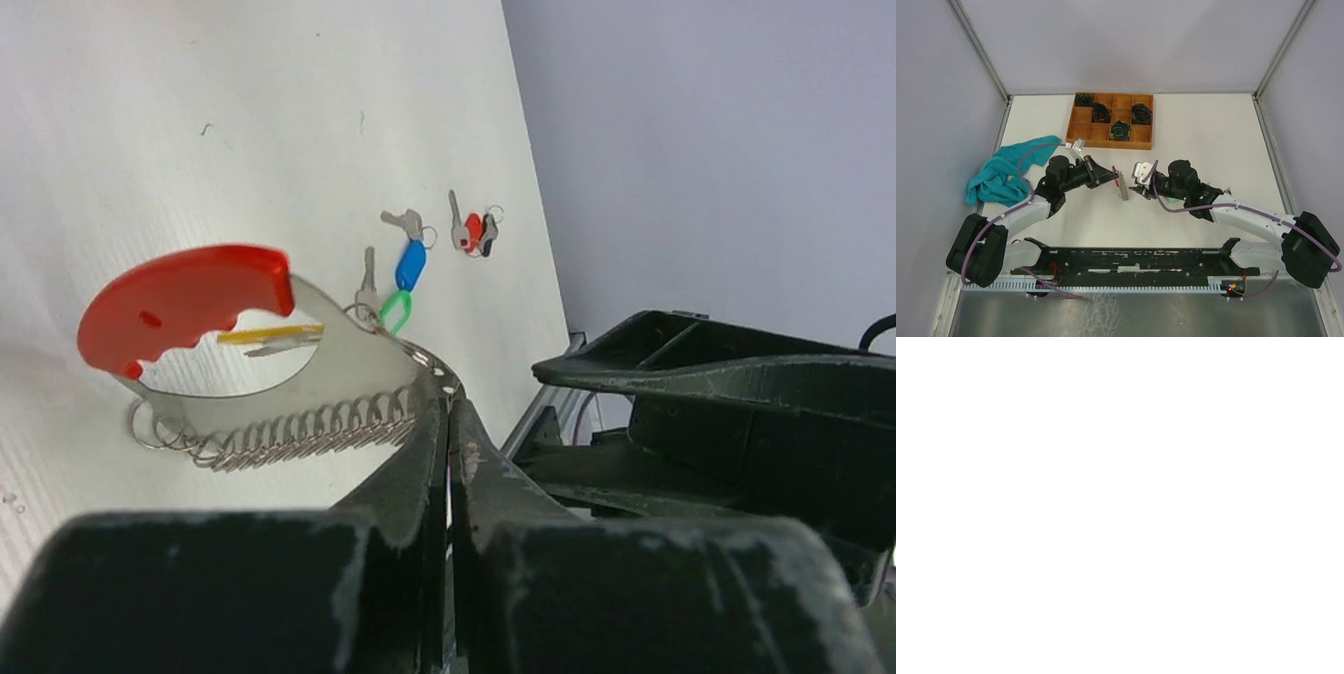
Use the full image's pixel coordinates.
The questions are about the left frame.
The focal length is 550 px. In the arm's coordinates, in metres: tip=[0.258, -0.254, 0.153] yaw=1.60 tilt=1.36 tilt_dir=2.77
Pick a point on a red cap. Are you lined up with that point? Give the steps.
Red cap: at (184, 300)
Where the gripper would land, going straight down: (334, 414)
Gap right in the image ≈ -0.043 m
Gap up in the image ≈ 0.028 m
Image right, in the arm's axes = (cos(yaw), sin(yaw)) = (cos(1.60), sin(1.60)) = (-0.029, 1.000)
Image up, in the arm's axes = (-sin(yaw), cos(yaw)) = (-1.000, -0.029)
Move = gap right × image right + gap up × image up = -0.043 × (-0.029, 1.000) + 0.028 × (-1.000, -0.029) = (-0.027, -0.044) m
New position = tip + move = (0.258, -0.254) + (-0.027, -0.044) = (0.231, -0.298) m
Distance to move = √((-0.027)² + (-0.044)²) = 0.052 m
Lined up (within 0.02 m)? 0.052 ≥ 0.02, so no
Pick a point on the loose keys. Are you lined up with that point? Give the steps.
Loose keys: at (409, 262)
Where the gripper would land, going straight down: (334, 414)
Gap right in the image ≈ 0.188 m
Gap up in the image ≈ 0.135 m
Image right, in the arm's axes = (cos(yaw), sin(yaw)) = (cos(1.60), sin(1.60)) = (-0.029, 1.000)
Image up, in the arm's axes = (-sin(yaw), cos(yaw)) = (-1.000, -0.029)
Move = gap right × image right + gap up × image up = 0.188 × (-0.029, 1.000) + 0.135 × (-1.000, -0.029) = (-0.140, 0.184) m
New position = tip + move = (0.258, -0.254) + (-0.140, 0.184) = (0.118, -0.070) m
Distance to move = √((-0.140)² + 0.184²) = 0.231 m
Lined up (within 0.02 m)? 0.231 ≥ 0.02, so no
